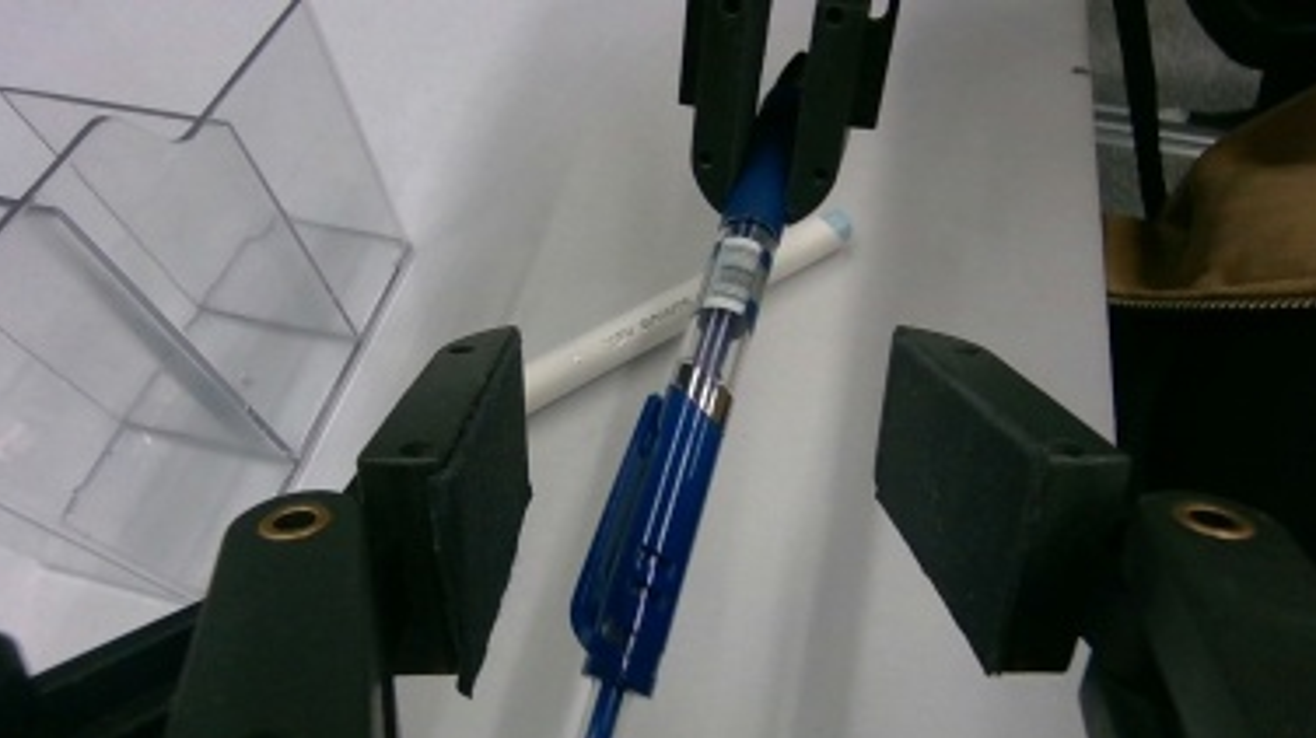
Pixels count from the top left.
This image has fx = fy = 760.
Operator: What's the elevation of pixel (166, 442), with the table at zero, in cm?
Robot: It's 4.7 cm up.
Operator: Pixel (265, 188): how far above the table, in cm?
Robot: It's 6.4 cm up.
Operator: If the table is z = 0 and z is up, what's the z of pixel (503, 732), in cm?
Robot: It's 0.0 cm up.
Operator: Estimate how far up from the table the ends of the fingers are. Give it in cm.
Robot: I'd estimate 8.7 cm.
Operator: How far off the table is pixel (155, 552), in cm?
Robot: Its height is 3.0 cm.
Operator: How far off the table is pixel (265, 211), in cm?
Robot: It's 6.0 cm up.
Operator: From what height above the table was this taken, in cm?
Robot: It's 18.5 cm up.
